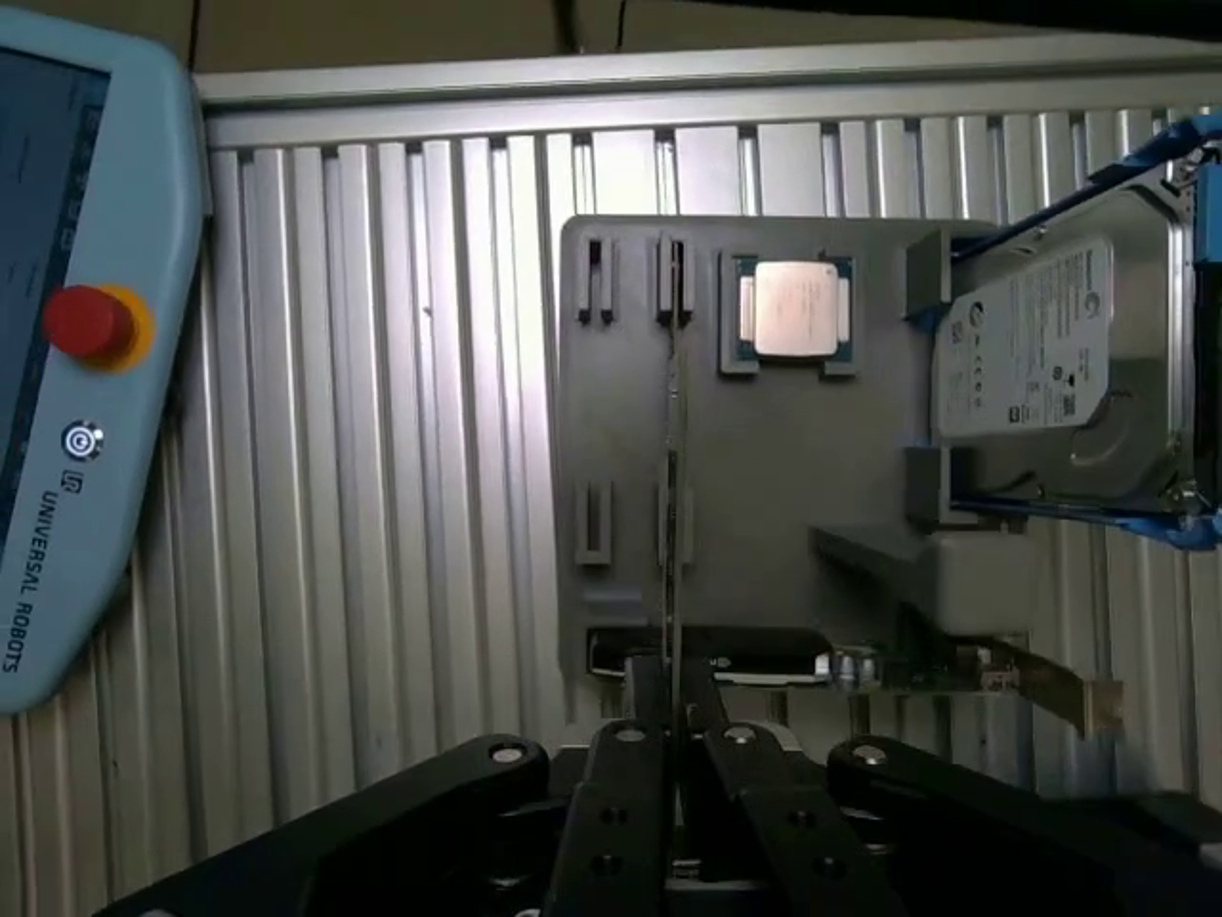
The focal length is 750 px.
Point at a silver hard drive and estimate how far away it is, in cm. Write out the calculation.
Position in the image: (1041, 356)
Edge pixels: (1060, 216), (1065, 504)
Apparent size = sqrt((1065 - 1060)**2 + (504 - 216)**2) = 288 px
Actual size ~ 9.6 cm
Depth = focal length * actual size / apparent size = 750 * 9.6 / 288 = 25.0 cm
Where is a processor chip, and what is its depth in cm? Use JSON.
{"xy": [797, 308], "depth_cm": 33.3}
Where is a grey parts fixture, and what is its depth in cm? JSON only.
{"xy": [766, 499], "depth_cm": 34.6}
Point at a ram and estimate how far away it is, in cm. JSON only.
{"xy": [669, 480], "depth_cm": 33.8}
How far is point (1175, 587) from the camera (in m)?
0.362
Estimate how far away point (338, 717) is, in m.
0.354
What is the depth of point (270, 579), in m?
0.356
